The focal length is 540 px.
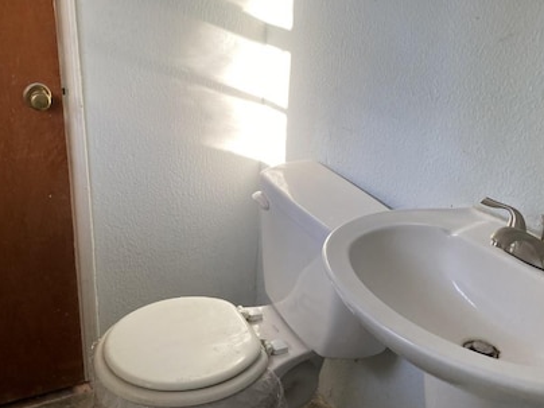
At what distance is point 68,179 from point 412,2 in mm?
1001

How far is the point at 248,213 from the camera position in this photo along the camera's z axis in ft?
5.97

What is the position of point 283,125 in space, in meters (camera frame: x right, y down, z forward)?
(0.03, -0.24, 1.64)

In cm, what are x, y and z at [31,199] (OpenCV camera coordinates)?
(-67, -1, 145)

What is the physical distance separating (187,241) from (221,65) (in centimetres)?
57

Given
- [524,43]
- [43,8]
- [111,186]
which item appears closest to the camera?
[524,43]

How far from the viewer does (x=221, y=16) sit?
4.99 ft

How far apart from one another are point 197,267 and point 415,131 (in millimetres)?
889

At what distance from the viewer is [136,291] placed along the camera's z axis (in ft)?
5.65

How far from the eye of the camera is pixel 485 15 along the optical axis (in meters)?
1.03

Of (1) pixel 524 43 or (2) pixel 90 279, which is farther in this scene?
(2) pixel 90 279

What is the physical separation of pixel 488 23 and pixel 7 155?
1.18m

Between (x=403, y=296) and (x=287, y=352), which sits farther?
(x=287, y=352)

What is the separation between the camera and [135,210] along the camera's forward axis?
63.5 inches

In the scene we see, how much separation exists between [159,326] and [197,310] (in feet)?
0.36

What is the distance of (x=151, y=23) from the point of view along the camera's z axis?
143cm

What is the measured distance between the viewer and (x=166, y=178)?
1618 millimetres

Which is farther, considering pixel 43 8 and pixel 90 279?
pixel 90 279

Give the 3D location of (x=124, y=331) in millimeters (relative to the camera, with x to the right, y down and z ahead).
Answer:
(-347, 299, 1270)

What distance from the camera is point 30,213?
57.6 inches

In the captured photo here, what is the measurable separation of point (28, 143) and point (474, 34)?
3.61 feet

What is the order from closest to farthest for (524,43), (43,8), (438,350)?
(438,350) → (524,43) → (43,8)

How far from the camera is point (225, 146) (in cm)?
167
